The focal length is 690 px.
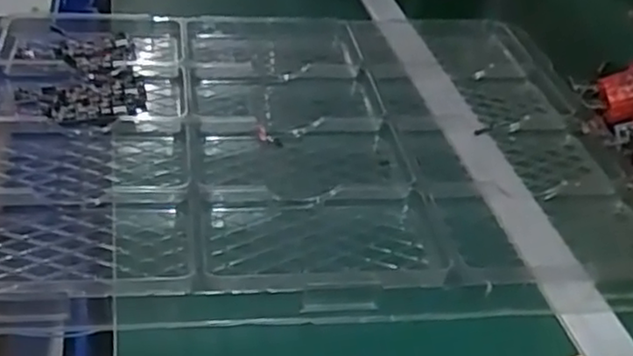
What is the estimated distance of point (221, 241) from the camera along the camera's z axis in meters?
0.50

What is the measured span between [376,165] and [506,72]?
0.22m

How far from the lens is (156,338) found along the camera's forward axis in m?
0.44

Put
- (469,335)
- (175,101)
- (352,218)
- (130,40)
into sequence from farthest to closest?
1. (130,40)
2. (175,101)
3. (352,218)
4. (469,335)

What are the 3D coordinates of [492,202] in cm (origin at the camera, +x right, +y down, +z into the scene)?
(13.7, 2.0, 55.9)

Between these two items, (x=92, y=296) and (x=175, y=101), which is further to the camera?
(x=175, y=101)

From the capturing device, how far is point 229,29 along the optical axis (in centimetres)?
74.5

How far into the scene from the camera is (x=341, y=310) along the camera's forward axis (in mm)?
463

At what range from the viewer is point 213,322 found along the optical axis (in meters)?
0.44

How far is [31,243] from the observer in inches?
18.57

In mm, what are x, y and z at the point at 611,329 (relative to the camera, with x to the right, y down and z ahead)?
(204, 106, 496)

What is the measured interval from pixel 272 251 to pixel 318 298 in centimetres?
5.9

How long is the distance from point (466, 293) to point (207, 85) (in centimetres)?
33.0

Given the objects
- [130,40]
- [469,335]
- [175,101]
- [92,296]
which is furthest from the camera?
[130,40]

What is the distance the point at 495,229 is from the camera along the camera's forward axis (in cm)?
54.3

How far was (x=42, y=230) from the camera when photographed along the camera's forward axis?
1.581 feet

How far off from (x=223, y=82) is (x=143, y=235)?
0.23 metres

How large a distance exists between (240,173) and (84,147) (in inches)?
5.22

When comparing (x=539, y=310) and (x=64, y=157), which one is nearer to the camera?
(x=539, y=310)

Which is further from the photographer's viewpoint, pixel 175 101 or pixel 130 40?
pixel 130 40

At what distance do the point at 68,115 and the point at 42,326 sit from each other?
228mm

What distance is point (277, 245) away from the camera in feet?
1.66

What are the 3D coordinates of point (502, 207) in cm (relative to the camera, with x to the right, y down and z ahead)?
(14.5, 2.4, 56.1)
